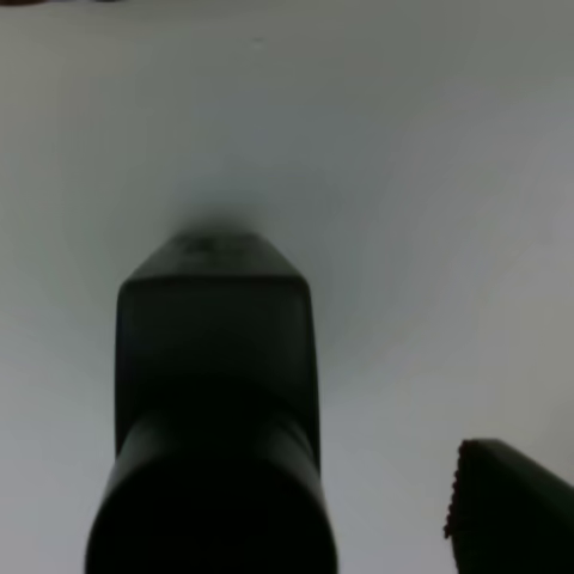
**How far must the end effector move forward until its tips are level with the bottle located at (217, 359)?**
About 16 mm

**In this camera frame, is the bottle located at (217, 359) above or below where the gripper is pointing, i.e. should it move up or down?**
Up

